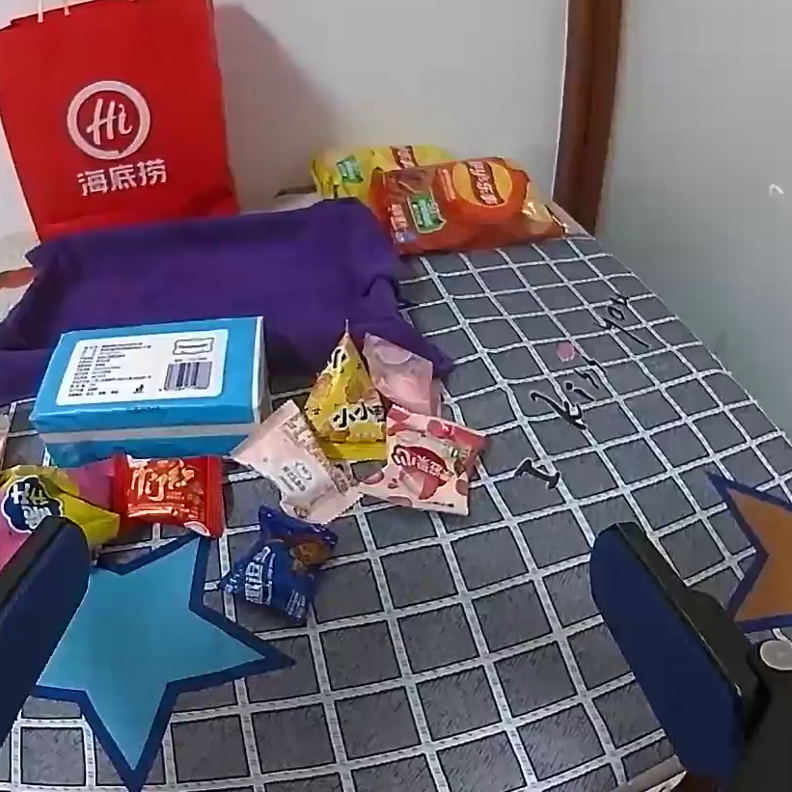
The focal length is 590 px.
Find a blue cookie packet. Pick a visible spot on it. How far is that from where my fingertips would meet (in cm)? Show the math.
Where the fingertips would meet: pixel (343, 516), depth: about 12.9 cm
Blue cookie packet: pixel (276, 574), depth: about 30.2 cm
Ahead = object depth - fingertip depth = 30.2 - 12.9 = 17.3 cm
Right of the fingertips: about -3.5 cm
Down from the fingertips: about 8.2 cm
Straight-line distance = sqrt(ahead^2 + right^2 + down^2) = sqrt(17.3^2 + (-3.5)^2 + 8.2^2) = 19.5 cm
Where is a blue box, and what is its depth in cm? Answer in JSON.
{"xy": [152, 391], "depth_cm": 36.4}
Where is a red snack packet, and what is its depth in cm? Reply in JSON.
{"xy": [158, 491], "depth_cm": 34.6}
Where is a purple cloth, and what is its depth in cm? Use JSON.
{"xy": [318, 269], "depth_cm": 56.0}
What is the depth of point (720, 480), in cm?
34.4
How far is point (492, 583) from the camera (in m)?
0.309
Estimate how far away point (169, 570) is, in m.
0.325
